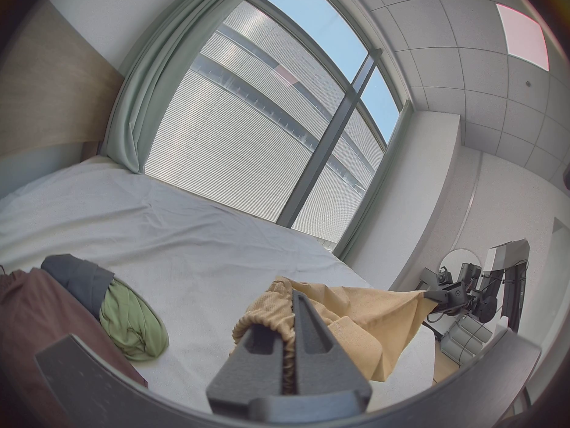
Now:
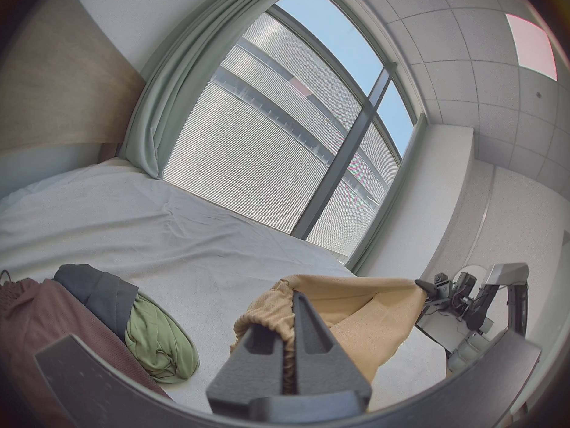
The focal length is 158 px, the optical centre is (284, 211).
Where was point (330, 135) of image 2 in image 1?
[317, 123]
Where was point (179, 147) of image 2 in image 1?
[159, 140]
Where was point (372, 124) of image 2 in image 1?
[355, 110]
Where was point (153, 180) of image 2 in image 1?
[134, 175]
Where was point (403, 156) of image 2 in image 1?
[388, 141]
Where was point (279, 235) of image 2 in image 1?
[263, 224]
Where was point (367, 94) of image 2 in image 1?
[351, 81]
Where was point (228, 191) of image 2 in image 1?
[210, 181]
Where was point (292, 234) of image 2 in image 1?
[278, 223]
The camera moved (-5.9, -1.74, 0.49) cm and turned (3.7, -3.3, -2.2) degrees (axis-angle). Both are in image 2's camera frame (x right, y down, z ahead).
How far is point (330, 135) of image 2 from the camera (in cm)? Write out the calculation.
Same point in image 1: (317, 123)
Lens distortion: too large to triangulate
Estimated depth ~ 142.9 cm
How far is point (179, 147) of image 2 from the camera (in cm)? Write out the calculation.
Same point in image 1: (159, 140)
Lens distortion: too large to triangulate
Estimated depth ~ 87.4 cm
